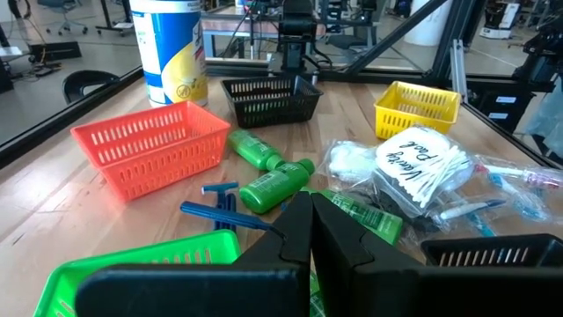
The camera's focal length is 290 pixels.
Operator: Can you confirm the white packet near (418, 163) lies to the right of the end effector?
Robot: yep
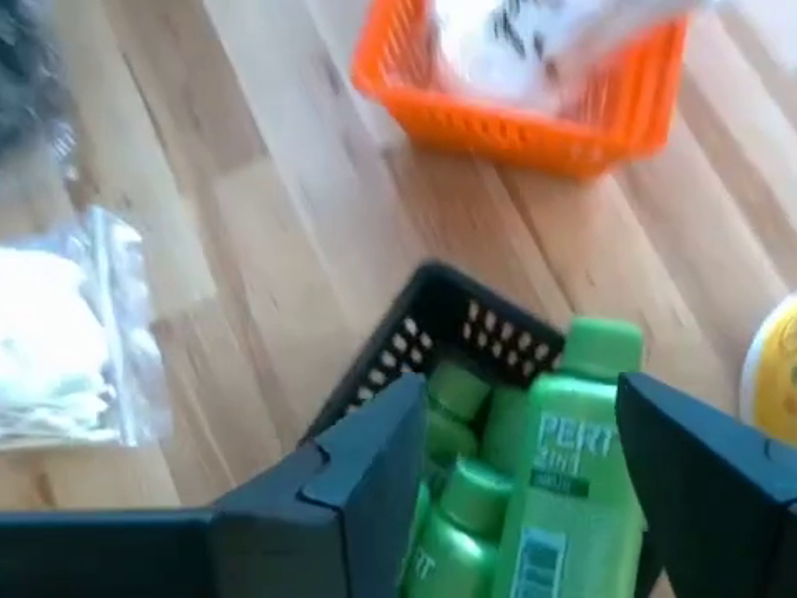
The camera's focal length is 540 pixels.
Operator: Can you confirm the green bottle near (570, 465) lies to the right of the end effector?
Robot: yep
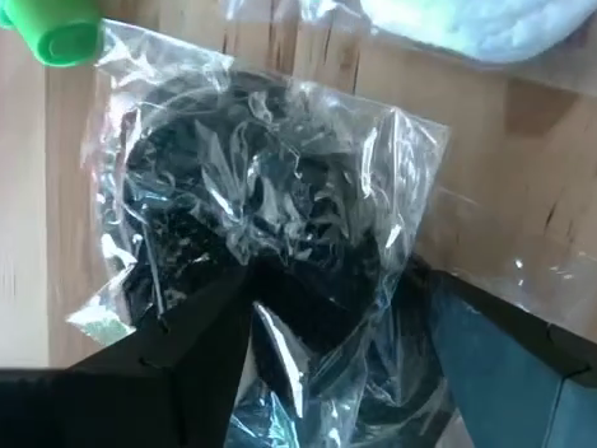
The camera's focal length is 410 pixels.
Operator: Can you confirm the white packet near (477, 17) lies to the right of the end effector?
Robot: yep
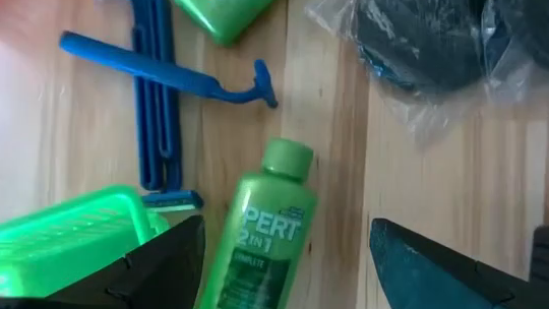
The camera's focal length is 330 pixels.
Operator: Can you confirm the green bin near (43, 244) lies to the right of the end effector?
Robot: nope
